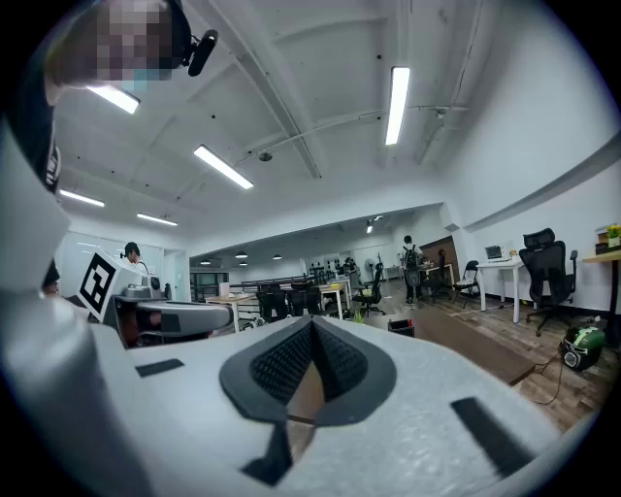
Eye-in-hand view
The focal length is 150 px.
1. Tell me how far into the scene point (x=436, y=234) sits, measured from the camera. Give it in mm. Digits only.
3317
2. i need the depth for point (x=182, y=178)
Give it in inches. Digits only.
109.6
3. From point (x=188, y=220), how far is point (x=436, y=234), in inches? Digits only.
327.0
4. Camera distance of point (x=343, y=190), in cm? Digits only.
326.3
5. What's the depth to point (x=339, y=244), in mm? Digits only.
5267
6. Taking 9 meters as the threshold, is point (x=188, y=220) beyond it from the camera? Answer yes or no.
no
